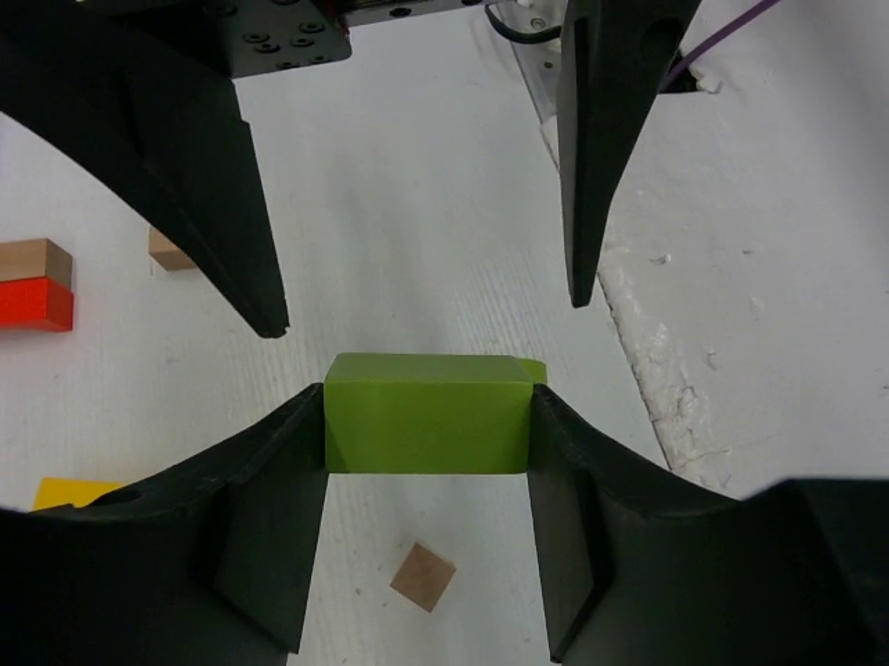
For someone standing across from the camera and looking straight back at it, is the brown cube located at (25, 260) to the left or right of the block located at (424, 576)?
Right
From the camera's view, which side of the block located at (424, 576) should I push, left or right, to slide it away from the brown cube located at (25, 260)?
Left
